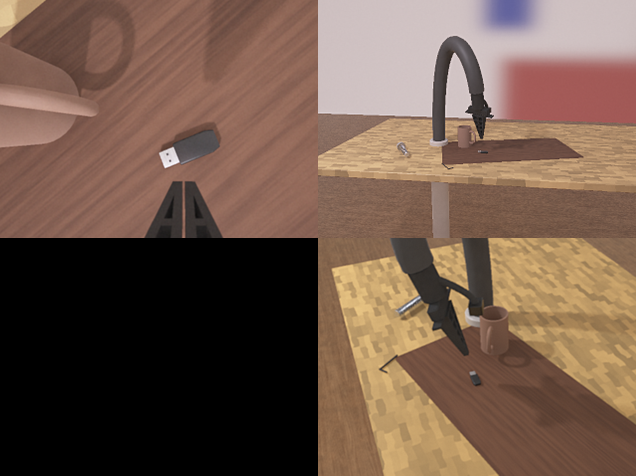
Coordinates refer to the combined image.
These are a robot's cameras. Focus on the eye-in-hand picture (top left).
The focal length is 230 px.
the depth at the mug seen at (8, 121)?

Approximately 0.134 m.

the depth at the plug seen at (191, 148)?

Approximately 0.170 m.

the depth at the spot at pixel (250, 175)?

Approximately 0.168 m.

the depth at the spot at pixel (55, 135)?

Approximately 0.188 m.

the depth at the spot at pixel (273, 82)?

Approximately 0.168 m.

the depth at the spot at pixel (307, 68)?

Approximately 0.164 m.

